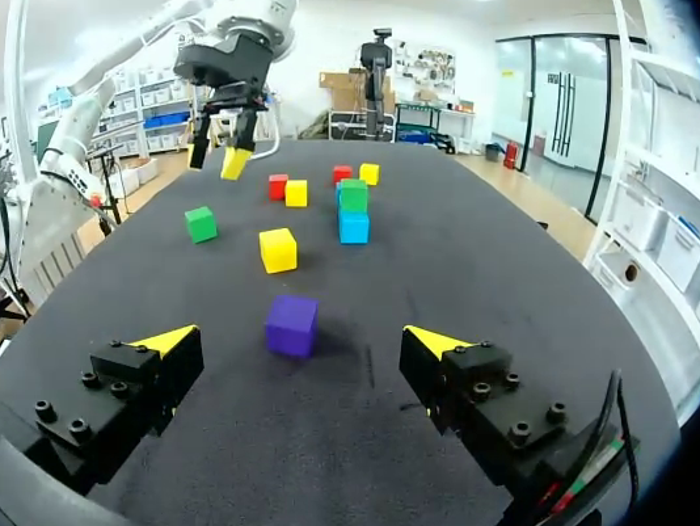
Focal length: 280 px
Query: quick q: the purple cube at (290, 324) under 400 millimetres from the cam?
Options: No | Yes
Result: Yes
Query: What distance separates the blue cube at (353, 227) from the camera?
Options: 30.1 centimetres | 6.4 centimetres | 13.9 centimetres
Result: 30.1 centimetres
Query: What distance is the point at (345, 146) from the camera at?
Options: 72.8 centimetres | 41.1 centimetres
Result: 72.8 centimetres
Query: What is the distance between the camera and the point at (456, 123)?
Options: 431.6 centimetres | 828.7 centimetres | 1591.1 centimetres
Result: 431.6 centimetres
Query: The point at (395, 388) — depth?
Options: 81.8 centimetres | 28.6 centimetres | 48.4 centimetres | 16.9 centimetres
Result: 16.9 centimetres
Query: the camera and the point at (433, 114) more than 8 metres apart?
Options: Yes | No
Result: No
